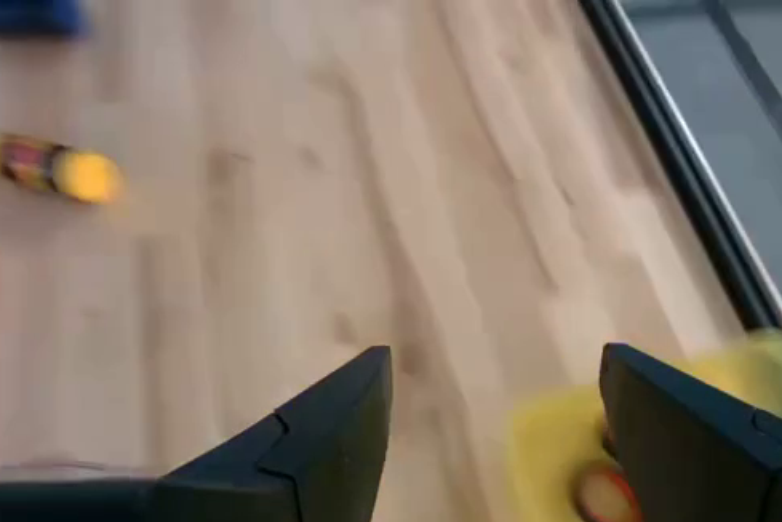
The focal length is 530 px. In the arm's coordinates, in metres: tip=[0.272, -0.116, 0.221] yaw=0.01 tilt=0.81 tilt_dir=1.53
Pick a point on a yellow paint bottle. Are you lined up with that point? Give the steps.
Yellow paint bottle: pixel (51, 168)
Spot straight below the gripper: (457, 481)
Gap right in the image ≈ -0.273 m
Gap up in the image ≈ 0.188 m
Image right, in the arm's axes = (cos(yaw), sin(yaw)) = (cos(0.01), sin(0.01)) = (1.000, 0.010)
Image up, in the arm's axes = (-sin(yaw), cos(yaw)) = (-0.010, 1.000)
Move = gap right × image right + gap up × image up = -0.273 × (1.000, 0.010) + 0.188 × (-0.010, 1.000) = (-0.275, 0.185) m
New position = tip + move = (0.272, -0.116) + (-0.275, 0.185) = (-0.003, 0.069) m
Length of the move = √((-0.275)² + 0.185²) = 0.331 m
Lined up (within 0.02 m)? 0.331 ≥ 0.02, so no
